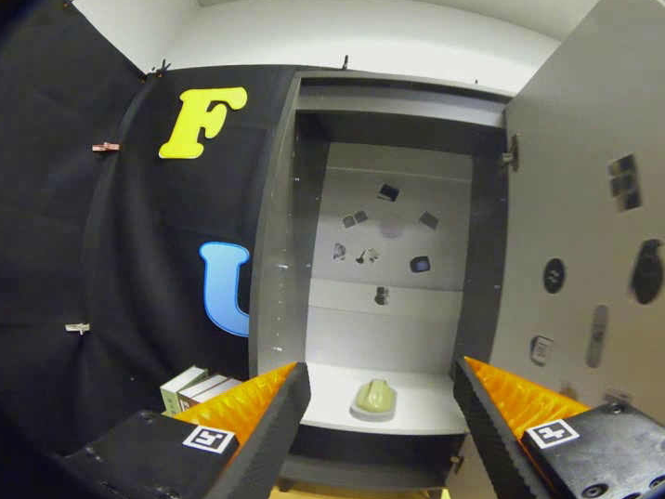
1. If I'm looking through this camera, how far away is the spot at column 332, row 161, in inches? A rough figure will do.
27 in
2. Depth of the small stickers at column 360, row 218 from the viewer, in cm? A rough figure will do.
68 cm
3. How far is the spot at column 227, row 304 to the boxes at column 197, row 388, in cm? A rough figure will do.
32 cm
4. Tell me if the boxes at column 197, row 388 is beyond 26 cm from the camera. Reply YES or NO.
YES
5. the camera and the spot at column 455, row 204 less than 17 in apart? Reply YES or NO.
NO
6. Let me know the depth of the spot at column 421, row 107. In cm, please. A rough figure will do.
39 cm
